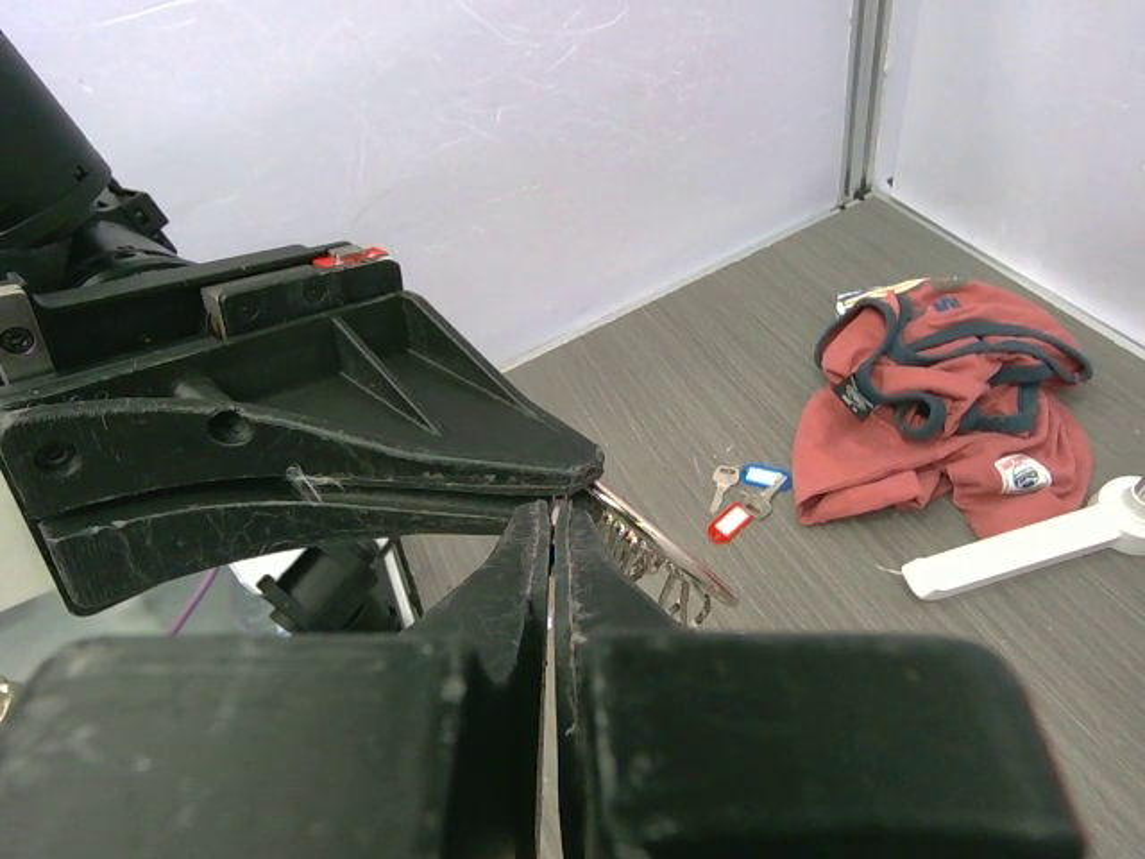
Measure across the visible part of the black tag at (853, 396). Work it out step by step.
True size ~ 3.8 cm
Edge pixels: (841, 381), (869, 416)
Size in the image = sqrt((869 - 841)**2 + (416 - 381)**2) = 45 px
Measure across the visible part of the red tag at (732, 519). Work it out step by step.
True size ~ 4.3 cm
Edge pixels: (712, 540), (745, 508)
Size in the image = sqrt((745 - 712)**2 + (540 - 508)**2) = 46 px
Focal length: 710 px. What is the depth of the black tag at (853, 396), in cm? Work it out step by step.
Distance from the camera = focal length * true size / size in the image = 710 * 3.8 / 45 = 60.0 cm
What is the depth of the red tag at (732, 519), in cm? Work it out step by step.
Distance from the camera = focal length * true size / size in the image = 710 * 4.3 / 46 = 66.4 cm
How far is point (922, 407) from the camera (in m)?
0.60
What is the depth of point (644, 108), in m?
0.75
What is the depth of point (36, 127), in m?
0.18
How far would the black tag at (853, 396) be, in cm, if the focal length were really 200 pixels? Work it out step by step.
Distance from the camera = focal length * true size / size in the image = 200 * 3.8 / 45 = 16.9 cm
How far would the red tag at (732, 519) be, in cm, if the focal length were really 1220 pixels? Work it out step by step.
Distance from the camera = focal length * true size / size in the image = 1220 * 4.3 / 46 = 114.0 cm
